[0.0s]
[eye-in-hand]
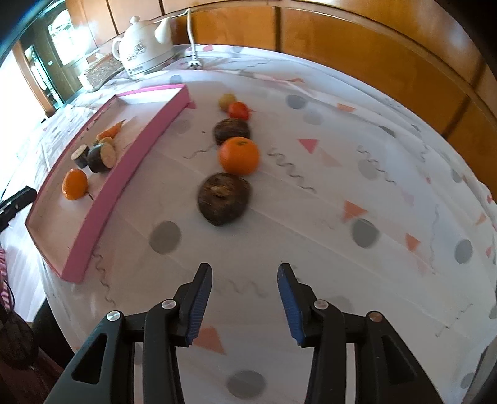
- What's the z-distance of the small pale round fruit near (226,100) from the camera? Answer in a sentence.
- The depth is 220 mm.
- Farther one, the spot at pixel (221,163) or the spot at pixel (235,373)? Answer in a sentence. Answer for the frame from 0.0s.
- It's the spot at pixel (221,163).
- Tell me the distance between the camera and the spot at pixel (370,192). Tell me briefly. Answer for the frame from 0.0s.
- Depth: 174 mm.
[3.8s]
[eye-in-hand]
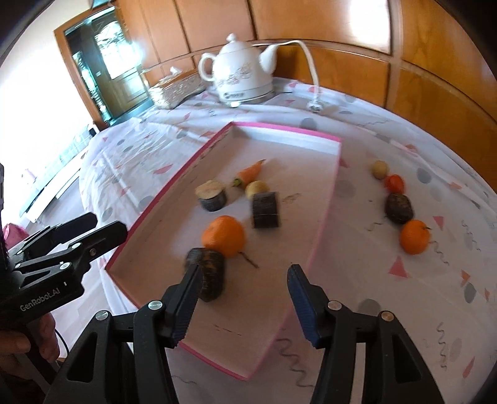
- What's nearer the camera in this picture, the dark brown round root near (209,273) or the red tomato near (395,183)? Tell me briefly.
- The dark brown round root.
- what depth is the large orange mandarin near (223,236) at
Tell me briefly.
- 162 mm or so.
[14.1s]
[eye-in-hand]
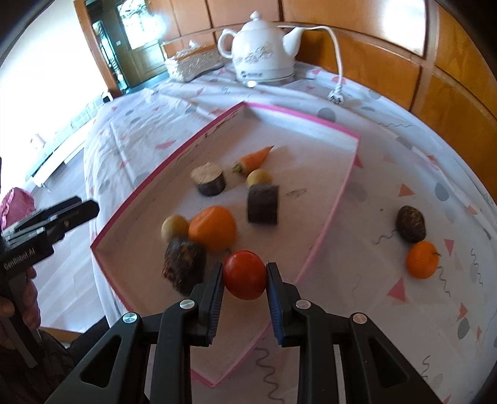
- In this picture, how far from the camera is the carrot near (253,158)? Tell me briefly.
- About 204 mm from the camera.
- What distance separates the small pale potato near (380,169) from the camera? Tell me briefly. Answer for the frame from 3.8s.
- Roughly 210 mm from the viewpoint.
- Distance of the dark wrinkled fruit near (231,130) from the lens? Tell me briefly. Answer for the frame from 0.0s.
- Roughly 189 mm.
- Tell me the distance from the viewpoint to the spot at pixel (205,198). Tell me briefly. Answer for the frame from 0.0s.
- Looks like 155 mm.
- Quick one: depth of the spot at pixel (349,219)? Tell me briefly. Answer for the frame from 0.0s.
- 162 mm, roughly.
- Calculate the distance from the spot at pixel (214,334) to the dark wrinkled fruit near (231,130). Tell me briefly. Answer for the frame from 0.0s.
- Approximately 193 mm.
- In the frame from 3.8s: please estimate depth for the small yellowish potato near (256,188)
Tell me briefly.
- About 205 mm from the camera.
